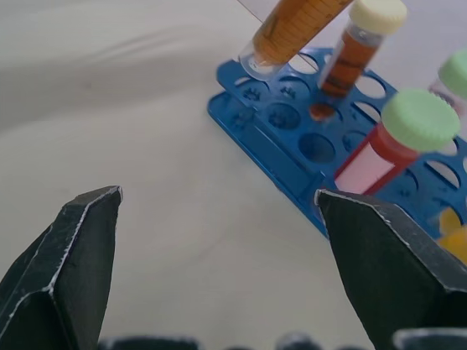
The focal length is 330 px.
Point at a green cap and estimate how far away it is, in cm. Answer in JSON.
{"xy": [417, 118], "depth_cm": 16.5}
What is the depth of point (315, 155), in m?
0.24
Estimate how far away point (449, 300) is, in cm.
5.6
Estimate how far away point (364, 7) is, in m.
0.22
